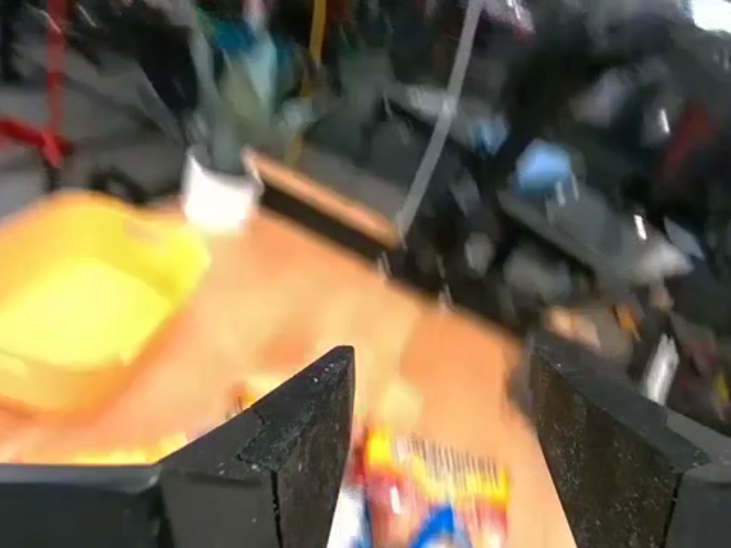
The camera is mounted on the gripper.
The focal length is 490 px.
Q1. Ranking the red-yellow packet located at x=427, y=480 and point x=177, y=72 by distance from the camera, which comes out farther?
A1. Point x=177, y=72.

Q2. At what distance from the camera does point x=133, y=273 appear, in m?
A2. Approx. 0.529 meters.

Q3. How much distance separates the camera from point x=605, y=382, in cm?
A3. Approx. 8.2 centimeters.

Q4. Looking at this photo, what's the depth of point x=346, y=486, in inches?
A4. Approx. 14.0 inches.

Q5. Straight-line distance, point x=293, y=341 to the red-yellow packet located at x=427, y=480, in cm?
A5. Approx. 24.3 centimeters.

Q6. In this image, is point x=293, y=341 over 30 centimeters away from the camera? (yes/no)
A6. Yes.

